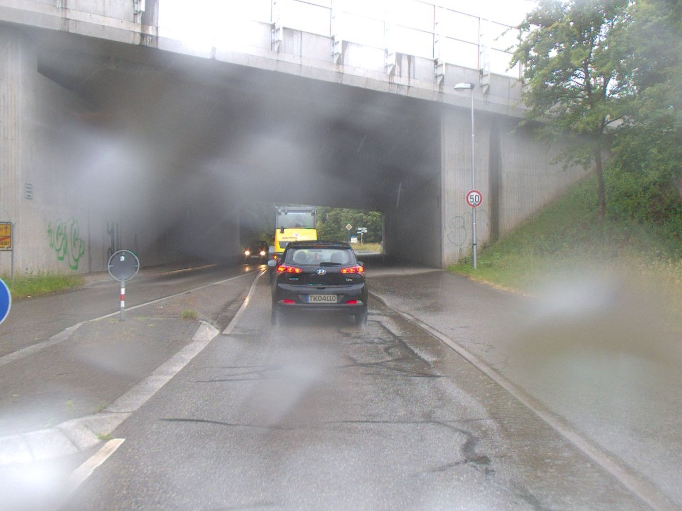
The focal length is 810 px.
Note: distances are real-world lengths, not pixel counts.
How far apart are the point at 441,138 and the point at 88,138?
14.4m

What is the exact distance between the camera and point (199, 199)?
54958mm

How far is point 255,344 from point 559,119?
22.4 meters

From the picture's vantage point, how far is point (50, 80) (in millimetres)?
27149

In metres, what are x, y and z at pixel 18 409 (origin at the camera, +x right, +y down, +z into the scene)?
(-2.31, 1.05, 5.82)

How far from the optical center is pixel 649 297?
15.9 meters

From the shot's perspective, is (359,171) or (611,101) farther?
(359,171)

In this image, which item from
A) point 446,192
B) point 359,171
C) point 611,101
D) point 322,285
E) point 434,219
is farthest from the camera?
point 359,171

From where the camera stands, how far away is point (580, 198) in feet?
117

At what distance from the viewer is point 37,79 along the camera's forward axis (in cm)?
2605

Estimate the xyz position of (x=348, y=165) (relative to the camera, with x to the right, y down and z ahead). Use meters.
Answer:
(0.47, -5.69, 53.55)

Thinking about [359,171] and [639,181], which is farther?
[359,171]

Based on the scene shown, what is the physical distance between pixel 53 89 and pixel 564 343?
21.6 meters

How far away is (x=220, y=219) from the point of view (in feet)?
212

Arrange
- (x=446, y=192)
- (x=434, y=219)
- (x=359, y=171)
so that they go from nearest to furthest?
1. (x=446, y=192)
2. (x=434, y=219)
3. (x=359, y=171)

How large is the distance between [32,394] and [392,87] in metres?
27.0

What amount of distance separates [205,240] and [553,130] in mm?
31870

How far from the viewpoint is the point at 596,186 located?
35.5 m

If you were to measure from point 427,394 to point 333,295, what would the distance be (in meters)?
5.67

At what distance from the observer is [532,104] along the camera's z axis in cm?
3334

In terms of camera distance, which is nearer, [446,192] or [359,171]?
[446,192]

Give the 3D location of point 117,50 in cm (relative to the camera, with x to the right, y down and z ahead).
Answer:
(-743, -649, 2673)

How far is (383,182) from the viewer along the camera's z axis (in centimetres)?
6320
